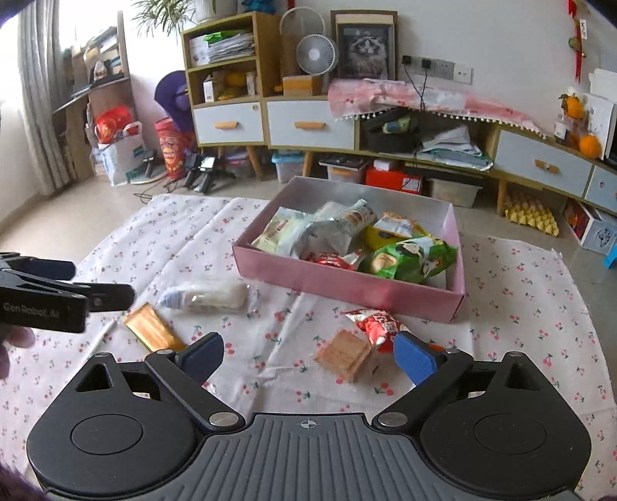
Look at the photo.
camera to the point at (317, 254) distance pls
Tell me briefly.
32.7 centimetres, roughly.

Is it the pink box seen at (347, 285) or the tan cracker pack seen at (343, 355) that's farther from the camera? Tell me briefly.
The pink box, it's more distant.

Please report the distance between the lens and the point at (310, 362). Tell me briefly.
It's roughly 25.7 centimetres from the lens.

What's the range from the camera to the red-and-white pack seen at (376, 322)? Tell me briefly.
Approximately 25.7 centimetres.

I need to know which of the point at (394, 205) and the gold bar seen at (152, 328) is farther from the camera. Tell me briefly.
I think the point at (394, 205).

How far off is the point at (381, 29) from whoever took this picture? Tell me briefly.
88.6 centimetres from the camera.

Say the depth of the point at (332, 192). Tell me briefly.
Depth: 44.5 centimetres.

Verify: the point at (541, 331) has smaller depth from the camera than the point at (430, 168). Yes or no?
Yes.

